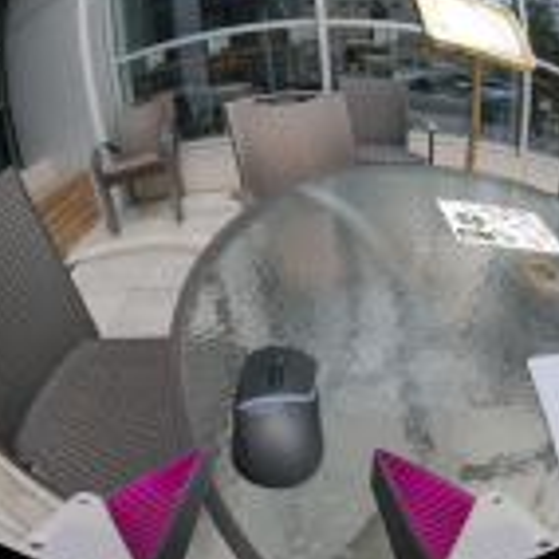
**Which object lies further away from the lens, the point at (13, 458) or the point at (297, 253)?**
the point at (13, 458)

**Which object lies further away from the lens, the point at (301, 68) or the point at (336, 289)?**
the point at (301, 68)

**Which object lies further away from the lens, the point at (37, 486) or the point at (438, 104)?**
the point at (438, 104)

